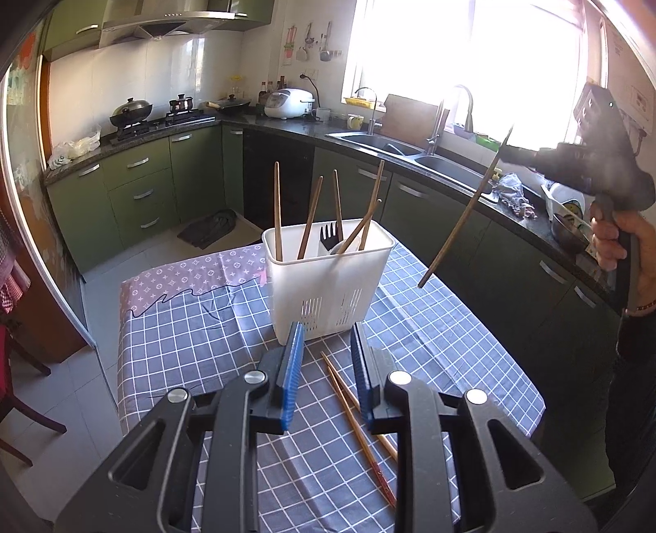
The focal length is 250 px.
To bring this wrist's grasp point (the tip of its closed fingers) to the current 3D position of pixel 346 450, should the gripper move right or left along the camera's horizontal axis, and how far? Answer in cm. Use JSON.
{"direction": "right", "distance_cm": 2.4}

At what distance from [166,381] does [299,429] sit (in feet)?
0.612

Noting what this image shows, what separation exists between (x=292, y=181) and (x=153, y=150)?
93.2 cm

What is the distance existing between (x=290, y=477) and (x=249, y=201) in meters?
1.652

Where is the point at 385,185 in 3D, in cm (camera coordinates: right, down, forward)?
(23.0, -32.3, 92.7)

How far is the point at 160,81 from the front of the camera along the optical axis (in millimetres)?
1219

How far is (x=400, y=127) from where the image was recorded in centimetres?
121.6

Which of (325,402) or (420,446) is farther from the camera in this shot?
(325,402)

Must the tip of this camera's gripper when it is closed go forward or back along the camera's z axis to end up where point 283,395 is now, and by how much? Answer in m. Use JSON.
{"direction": "back", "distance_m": 0.057}

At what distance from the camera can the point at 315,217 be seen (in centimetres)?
127.2

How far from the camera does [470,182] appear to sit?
1048mm

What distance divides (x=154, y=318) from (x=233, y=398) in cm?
36.8

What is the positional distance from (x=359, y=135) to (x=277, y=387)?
1.341 meters

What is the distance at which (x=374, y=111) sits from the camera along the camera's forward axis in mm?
1253

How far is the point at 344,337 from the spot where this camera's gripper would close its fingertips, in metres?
0.246

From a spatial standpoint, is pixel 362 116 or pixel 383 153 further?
pixel 362 116

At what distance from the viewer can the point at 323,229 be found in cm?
30.1

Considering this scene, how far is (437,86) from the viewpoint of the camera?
106.1 centimetres

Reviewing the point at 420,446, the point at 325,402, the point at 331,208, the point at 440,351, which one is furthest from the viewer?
the point at 331,208

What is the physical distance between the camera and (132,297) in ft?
1.164

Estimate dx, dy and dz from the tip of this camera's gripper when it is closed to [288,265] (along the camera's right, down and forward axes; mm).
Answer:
(-35, -38, 107)

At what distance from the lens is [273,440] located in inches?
9.39

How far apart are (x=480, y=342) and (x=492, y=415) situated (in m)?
0.403

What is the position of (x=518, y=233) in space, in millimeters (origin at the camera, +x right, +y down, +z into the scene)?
(634, -116, 651)

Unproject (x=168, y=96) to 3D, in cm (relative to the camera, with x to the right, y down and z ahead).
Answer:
(-124.7, -136.4, 134.9)

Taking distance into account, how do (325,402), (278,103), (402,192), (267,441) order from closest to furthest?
(267,441) → (325,402) → (402,192) → (278,103)

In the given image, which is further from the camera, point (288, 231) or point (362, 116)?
point (362, 116)
